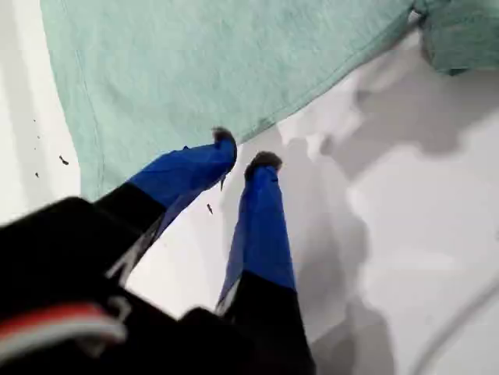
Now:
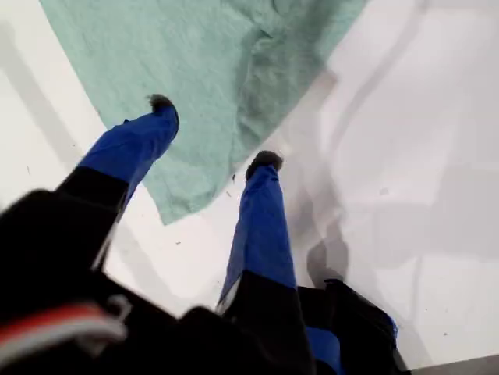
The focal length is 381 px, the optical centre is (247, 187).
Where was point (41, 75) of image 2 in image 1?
[18, 38]
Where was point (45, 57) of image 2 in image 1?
[27, 16]
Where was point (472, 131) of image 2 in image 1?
out of view
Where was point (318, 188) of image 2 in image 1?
[343, 238]
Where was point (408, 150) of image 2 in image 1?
out of view
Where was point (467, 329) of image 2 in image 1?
out of view
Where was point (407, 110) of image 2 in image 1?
out of view
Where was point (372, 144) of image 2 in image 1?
[447, 171]
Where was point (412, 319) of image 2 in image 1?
out of view
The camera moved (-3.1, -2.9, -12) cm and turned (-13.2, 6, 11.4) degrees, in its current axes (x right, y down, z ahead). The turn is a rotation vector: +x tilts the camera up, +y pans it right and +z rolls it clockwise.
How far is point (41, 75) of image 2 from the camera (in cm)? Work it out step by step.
Same point in image 1: (18, 38)
Lens distortion: small
Without the rotation = (18, 38) rotated by (13.2, -6, -11.4) degrees = (-114, -27)
Parallax in x = -114 − 41 = -155 px
Pixels from centre = -114 − 247 = -361 px
Depth = (focal length × move right − pixels from centre × move ahead) / parallax = (381 × (-3.1) − (-361) × (-12)) / (-155) = (-1181.1 − 4332) / (-155) = -5513.1 / (-155) = 35.6 cm
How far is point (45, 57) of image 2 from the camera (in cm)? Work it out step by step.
Same point in image 1: (27, 16)
Lens distortion: small
Without the rotation = (27, 16) rotated by (13.2, -6, -11.4) degrees = (-113, -58)
Parallax in x = -113 − 45 = -158 px
Pixels from centre = -113 − 247 = -360 px
Depth = (focal length × move right − pixels from centre × move ahead) / parallax = (381 × (-3.1) − (-360) × (-12)) / (-158) = (-1181.1 − 4320) / (-158) = -5501.1 / (-158) = 34.8 cm
